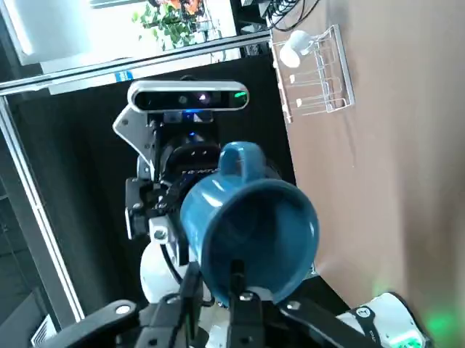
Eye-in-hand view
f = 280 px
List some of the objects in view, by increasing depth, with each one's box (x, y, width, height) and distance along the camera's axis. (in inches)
- white mug: [280, 30, 36, 38]; 29.8 in
- white wire rack: [272, 25, 83, 98]; 34.9 in

